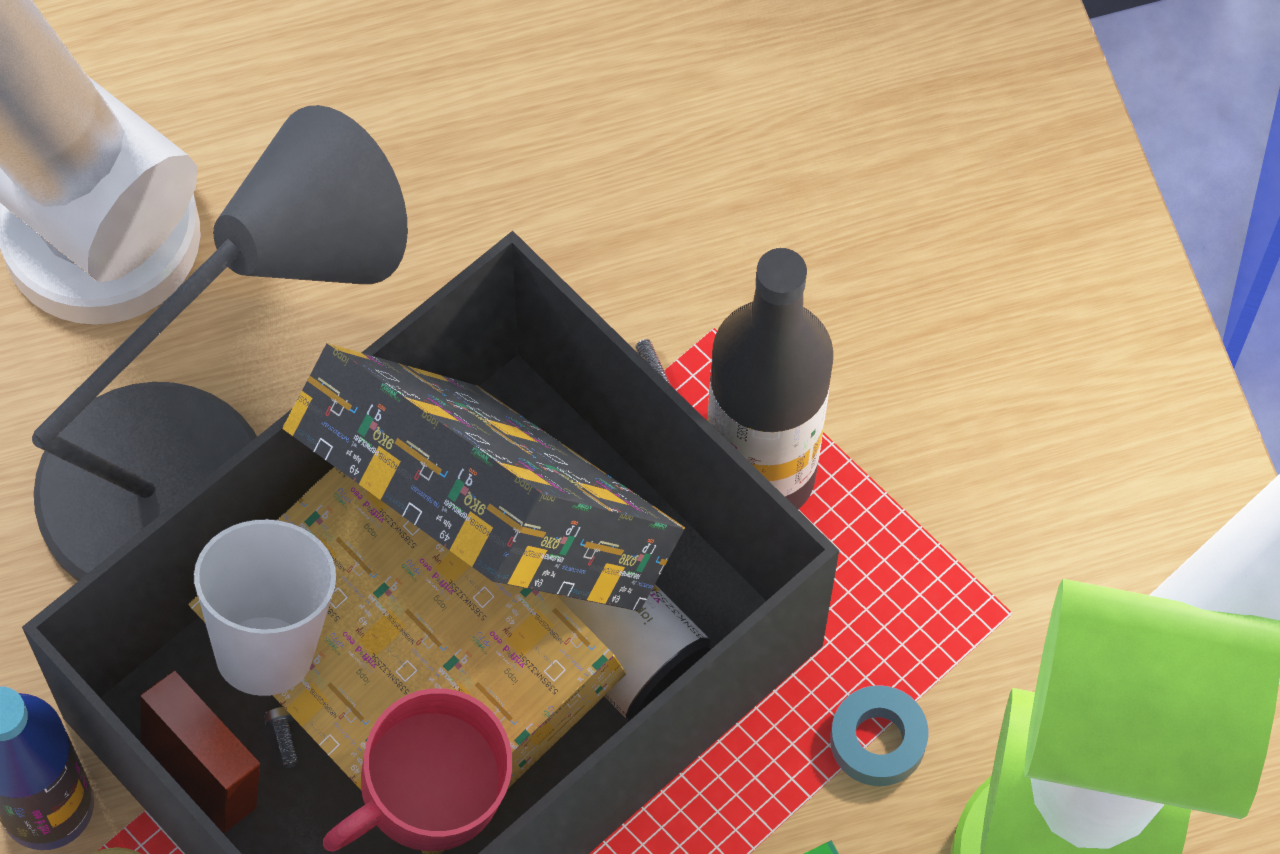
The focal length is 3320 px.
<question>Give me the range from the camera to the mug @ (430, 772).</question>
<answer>The mug @ (430, 772) sits about 2.04 m away.</answer>
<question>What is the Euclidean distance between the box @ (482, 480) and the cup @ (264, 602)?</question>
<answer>roughly 0.20 m</answer>
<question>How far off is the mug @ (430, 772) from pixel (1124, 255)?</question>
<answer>Roughly 0.64 m in a straight line.</answer>
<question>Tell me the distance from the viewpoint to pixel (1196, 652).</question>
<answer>Roughly 1.65 m.</answer>
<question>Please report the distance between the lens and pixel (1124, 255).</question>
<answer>The depth is 2.31 m.</answer>
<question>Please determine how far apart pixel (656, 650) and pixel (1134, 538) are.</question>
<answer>Estimated: 0.35 m.</answer>
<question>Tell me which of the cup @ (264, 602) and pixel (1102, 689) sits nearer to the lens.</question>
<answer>Pixel (1102, 689) is in front.</answer>
